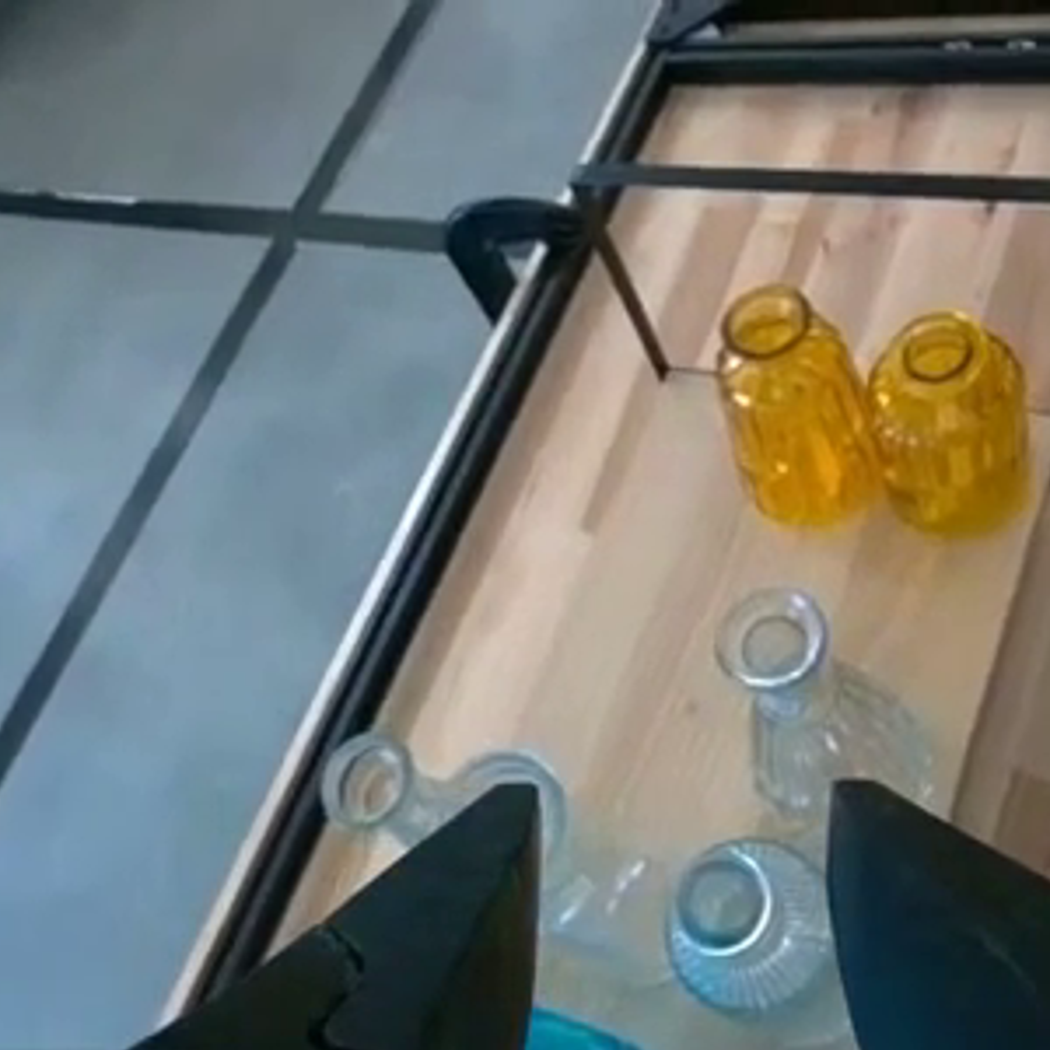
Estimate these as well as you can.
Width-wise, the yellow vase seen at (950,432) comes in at 5.9 centimetres.
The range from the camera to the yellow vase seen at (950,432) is 43.1 centimetres.
